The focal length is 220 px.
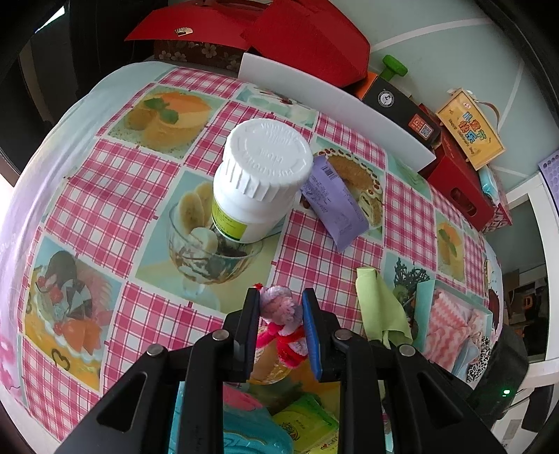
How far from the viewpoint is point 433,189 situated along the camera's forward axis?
1.087ft

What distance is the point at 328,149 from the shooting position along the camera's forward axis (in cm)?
26.0

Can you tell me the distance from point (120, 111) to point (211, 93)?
0.423ft

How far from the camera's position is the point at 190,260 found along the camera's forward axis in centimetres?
17.4

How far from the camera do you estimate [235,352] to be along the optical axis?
0.073 m

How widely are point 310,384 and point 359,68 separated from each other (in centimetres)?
43.9

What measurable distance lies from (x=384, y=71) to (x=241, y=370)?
0.677 meters

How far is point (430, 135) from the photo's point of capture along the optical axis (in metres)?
0.304

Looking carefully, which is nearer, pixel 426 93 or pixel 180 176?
pixel 180 176

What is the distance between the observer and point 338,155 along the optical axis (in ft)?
0.861

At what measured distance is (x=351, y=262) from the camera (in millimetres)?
222

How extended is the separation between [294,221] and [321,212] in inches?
1.14

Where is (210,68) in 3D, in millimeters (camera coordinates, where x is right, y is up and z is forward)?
(-163, 412, 372)

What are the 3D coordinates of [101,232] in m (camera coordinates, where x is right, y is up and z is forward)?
(-0.165, 0.007, 0.149)

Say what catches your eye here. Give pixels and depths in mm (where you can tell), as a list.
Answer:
- white pill bottle (259, 182): 102 mm
- white board (332, 108): 312 mm
- green packet (307, 426)
- checked tablecloth (140, 175): 179 mm
- small fuzzy doll (281, 307): 118 mm
- purple packet (335, 206): 217 mm

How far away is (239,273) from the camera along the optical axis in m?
0.185

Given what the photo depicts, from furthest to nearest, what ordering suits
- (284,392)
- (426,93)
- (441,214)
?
(426,93) > (441,214) > (284,392)

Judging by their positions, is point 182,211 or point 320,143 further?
point 320,143
